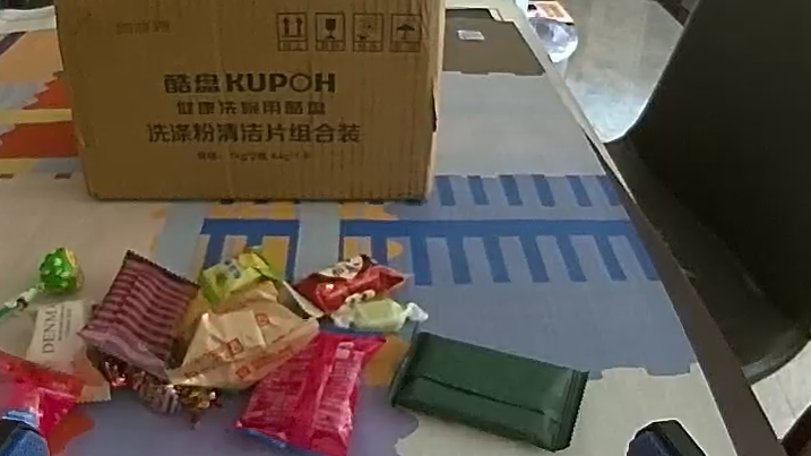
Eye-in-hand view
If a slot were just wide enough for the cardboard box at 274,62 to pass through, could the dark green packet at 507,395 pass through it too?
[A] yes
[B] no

[A] yes

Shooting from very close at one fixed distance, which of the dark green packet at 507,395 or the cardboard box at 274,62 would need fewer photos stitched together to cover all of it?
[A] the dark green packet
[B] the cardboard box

[A] the dark green packet

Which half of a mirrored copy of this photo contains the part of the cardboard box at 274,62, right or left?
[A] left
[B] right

[B] right

